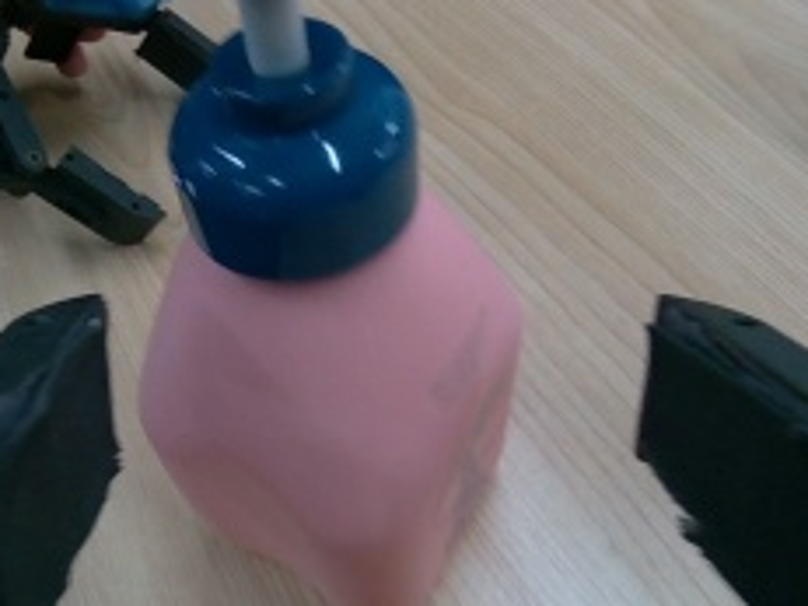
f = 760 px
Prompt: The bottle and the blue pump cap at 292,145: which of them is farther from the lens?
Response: bottle

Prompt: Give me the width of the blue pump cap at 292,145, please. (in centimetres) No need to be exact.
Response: 3

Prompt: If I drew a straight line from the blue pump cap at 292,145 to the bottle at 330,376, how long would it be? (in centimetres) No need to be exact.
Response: 4

